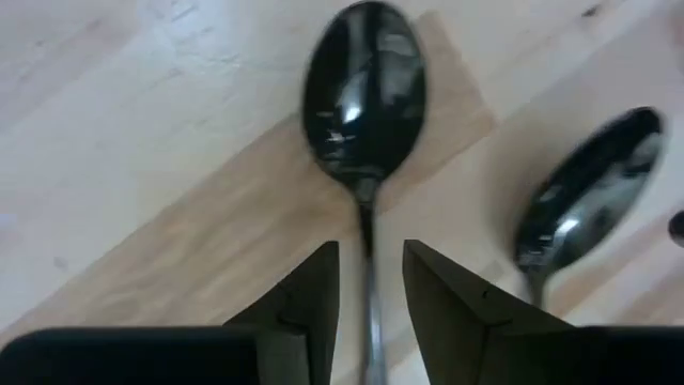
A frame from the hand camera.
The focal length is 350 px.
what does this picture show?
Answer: a close view of a black gripper over a pale wood surface, with a dark glossy spoon between its fingers and another spoon to the right.
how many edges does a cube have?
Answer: twelve
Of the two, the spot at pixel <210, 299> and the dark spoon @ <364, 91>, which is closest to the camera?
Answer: The dark spoon @ <364, 91>.
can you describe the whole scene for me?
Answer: two dark, shiny spoons lie on a light wooden surface with patches of different tones. one is near the middle with its handle running down between the black gripper fingers, and the other is off to the right and a bit blurry. a small part of another dark object shows at the right edge.
